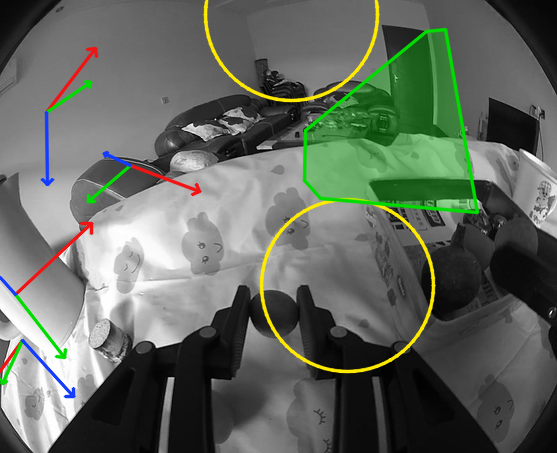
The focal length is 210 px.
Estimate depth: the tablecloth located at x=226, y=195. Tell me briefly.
The depth of the tablecloth located at x=226, y=195 is 0.213 m.

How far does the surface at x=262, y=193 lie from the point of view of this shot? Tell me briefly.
The surface at x=262, y=193 sits 0.207 m from the camera.

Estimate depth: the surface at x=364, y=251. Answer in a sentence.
The camera sees the surface at x=364, y=251 at a depth of 0.183 m.

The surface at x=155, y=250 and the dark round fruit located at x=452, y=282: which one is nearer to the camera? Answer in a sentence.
Measured from the camera, the closer of the surface at x=155, y=250 and the dark round fruit located at x=452, y=282 is the dark round fruit located at x=452, y=282.

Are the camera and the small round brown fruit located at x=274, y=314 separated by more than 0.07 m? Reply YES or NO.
YES

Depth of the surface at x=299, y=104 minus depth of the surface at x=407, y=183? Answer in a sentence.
The extra depth of the surface at x=299, y=104 over the surface at x=407, y=183 is 3.152 m.

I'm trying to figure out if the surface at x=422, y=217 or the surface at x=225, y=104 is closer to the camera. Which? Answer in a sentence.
Comparing the surface at x=422, y=217 and the surface at x=225, y=104, the smaller distance from the camera belongs to the surface at x=422, y=217.

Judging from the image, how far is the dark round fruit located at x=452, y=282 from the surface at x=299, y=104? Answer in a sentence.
Between the dark round fruit located at x=452, y=282 and the surface at x=299, y=104, the distance is 4.099 m.

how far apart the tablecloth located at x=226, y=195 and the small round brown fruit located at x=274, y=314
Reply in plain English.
Straight-line distance, the tablecloth located at x=226, y=195 to the small round brown fruit located at x=274, y=314: 0.146 m.

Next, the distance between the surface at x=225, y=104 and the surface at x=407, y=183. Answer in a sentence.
The distance from the surface at x=225, y=104 to the surface at x=407, y=183 is 3.178 m.

